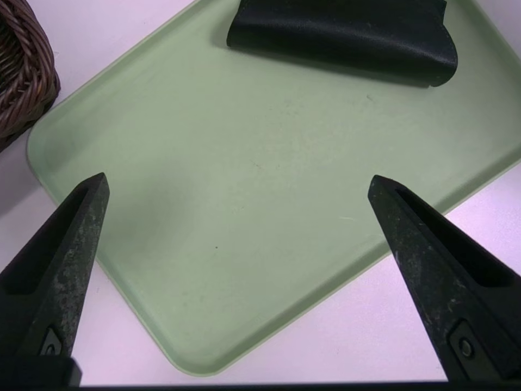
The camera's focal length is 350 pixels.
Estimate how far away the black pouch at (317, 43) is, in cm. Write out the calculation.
Physical size ~ 17.2 cm
Endpoints: (227, 43), (453, 43)
Apparent size = 453 - 227 = 226 px
Depth = focal length * physical size / apparent size = 350 * 17.2 / 226 = 26.6 cm
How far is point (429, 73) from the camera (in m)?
0.269
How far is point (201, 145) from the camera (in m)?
0.309
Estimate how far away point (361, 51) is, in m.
0.268
